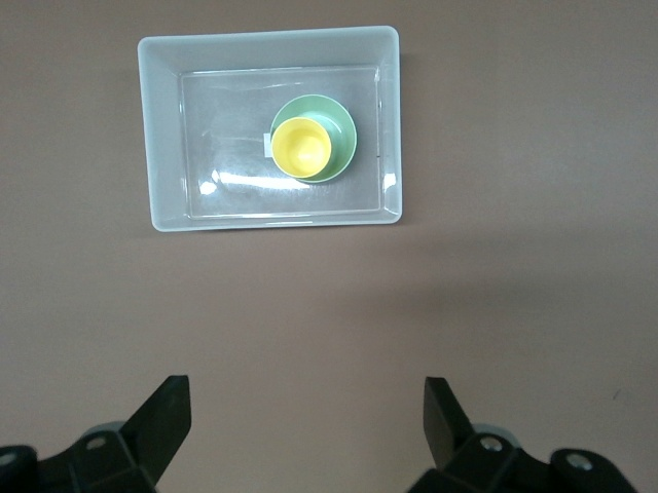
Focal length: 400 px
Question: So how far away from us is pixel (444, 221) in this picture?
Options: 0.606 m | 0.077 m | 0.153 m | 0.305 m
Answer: 0.606 m

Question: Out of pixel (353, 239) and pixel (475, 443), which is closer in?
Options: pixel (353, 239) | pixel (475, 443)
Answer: pixel (475, 443)

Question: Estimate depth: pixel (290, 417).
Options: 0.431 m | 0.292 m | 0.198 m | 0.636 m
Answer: 0.636 m

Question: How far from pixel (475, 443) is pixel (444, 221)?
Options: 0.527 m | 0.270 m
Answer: 0.527 m

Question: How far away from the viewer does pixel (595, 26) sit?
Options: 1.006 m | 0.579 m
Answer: 0.579 m

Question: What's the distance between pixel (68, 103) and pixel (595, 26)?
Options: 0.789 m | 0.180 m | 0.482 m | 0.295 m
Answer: 0.789 m

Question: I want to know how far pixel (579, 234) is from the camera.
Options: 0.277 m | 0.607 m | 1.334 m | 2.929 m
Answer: 0.607 m

